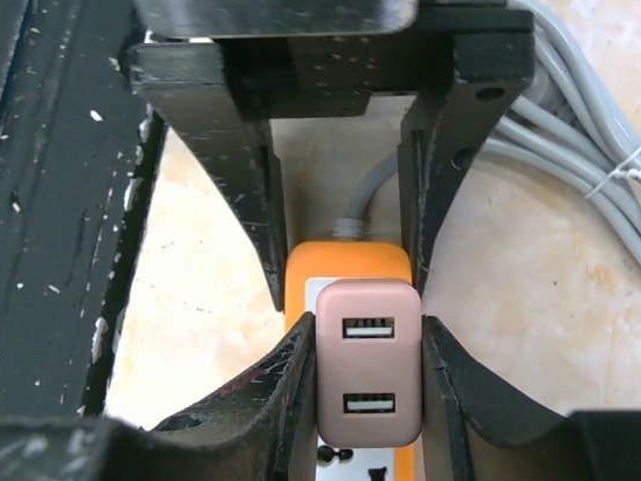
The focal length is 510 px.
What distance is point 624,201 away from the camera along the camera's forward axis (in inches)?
7.94

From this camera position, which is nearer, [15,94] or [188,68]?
[188,68]

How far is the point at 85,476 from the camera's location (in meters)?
0.03

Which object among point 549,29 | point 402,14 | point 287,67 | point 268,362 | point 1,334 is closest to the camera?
point 402,14

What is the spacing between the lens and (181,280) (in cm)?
23.1

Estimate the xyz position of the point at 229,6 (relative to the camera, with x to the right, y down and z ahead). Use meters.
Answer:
(-0.013, -0.033, 0.075)

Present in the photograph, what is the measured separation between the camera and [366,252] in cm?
19.6

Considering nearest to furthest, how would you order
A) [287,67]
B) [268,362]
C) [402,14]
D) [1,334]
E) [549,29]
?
[402,14] < [268,362] < [287,67] < [549,29] < [1,334]

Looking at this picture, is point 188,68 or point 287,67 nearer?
point 188,68

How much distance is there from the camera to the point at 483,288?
0.726 ft

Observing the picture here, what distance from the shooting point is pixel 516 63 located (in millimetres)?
120

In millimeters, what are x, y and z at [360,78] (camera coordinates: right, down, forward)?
(13, -50, 158)

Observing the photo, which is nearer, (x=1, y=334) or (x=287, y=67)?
(x=287, y=67)

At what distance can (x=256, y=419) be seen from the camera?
2.99 inches

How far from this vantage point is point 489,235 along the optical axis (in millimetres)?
225

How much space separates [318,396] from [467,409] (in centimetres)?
4.9

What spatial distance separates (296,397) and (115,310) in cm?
15.7

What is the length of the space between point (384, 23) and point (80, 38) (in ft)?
0.71

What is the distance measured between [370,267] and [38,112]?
0.17m

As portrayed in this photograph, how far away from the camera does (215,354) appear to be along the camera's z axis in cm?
22.5

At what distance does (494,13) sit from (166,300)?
0.17 meters

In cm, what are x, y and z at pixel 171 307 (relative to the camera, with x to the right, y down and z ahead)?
(-6.4, 2.9, 22.9)

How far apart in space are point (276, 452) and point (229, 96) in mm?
85
